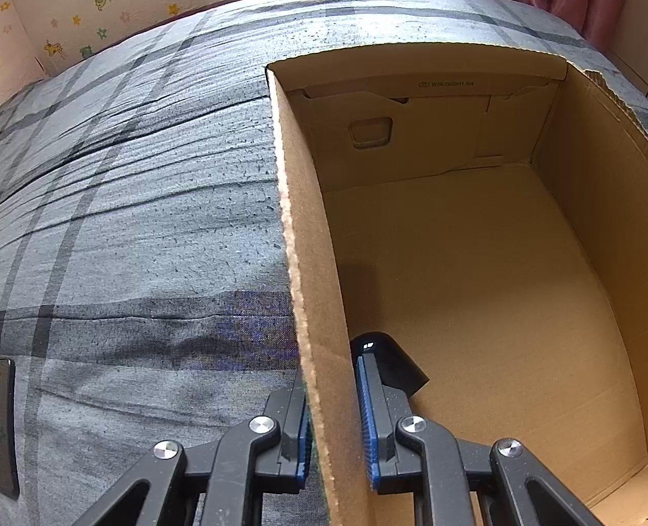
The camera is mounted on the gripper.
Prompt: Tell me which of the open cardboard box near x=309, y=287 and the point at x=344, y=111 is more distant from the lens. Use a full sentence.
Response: When the open cardboard box near x=309, y=287 and the point at x=344, y=111 are compared by camera distance, the farther is the point at x=344, y=111.

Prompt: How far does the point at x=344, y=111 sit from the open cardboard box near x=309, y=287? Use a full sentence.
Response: Taking depth into account, the open cardboard box near x=309, y=287 and the point at x=344, y=111 are 14.1 cm apart.

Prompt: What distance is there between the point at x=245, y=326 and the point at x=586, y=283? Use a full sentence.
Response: Between the point at x=245, y=326 and the point at x=586, y=283, the distance is 24.8 cm.

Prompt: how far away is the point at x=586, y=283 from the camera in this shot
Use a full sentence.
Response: Measured from the camera, the point at x=586, y=283 is 17.5 cm away.

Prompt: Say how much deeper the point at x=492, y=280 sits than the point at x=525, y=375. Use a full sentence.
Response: Relative to the camera, the point at x=492, y=280 is deeper than the point at x=525, y=375 by 3.3 cm.

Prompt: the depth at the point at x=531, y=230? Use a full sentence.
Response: From where the picture was taken, the point at x=531, y=230 is about 20.2 cm away.

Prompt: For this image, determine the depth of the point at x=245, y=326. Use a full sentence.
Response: From the lens, the point at x=245, y=326 is about 19.5 cm away.

